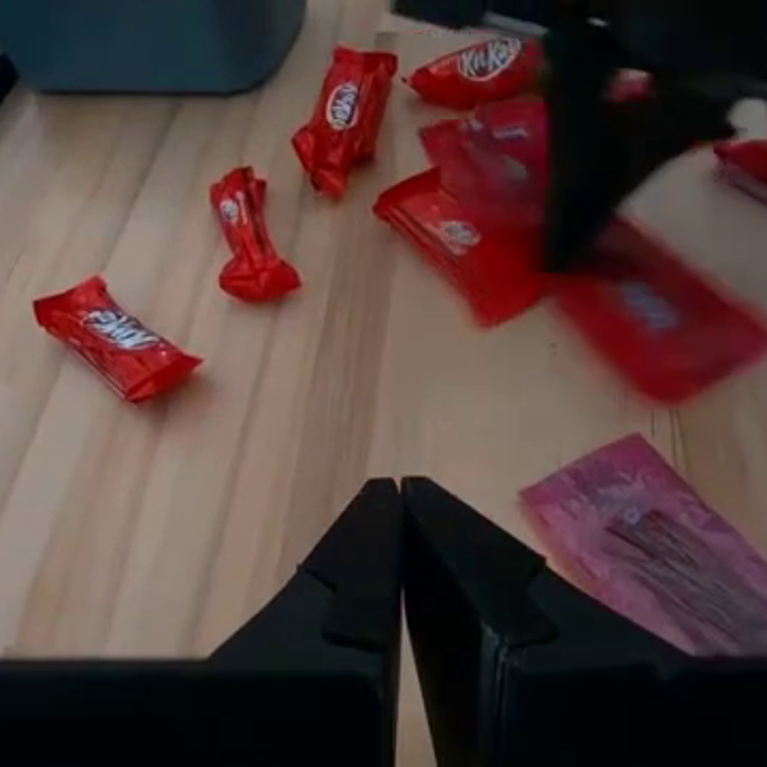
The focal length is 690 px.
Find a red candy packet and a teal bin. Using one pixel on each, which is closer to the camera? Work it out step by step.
Red candy packet: at (655, 552), depth ~ 22.0 cm
Teal bin: at (88, 45), depth ~ 40.4 cm
Compare the depths: 22.0 < 40.4
Answer: red candy packet
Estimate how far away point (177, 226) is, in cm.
35.4
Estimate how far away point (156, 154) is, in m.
0.395
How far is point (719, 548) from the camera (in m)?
0.219
